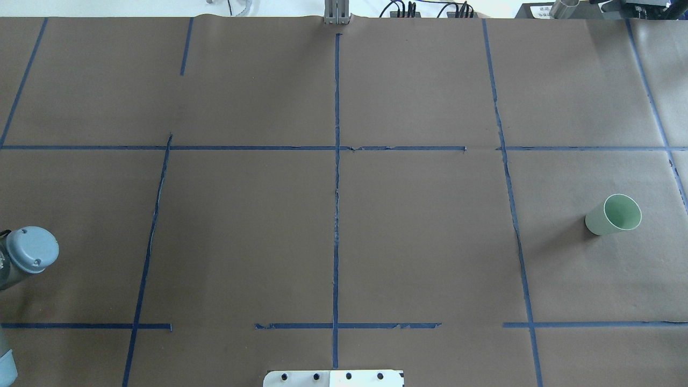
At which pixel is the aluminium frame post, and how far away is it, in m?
(336, 12), 0.992 m
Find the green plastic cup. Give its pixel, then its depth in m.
(618, 213), 0.805 m
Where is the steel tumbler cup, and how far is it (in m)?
(559, 10), 1.077 m
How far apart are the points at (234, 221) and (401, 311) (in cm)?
40.6
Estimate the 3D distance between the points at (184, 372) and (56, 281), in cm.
33.7
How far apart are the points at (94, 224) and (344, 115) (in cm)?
61.7
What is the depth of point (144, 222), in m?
0.827
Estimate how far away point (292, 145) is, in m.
0.899
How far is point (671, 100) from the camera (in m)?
0.948
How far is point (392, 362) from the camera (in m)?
0.734
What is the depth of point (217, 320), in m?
0.759
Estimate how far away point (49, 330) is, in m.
0.744
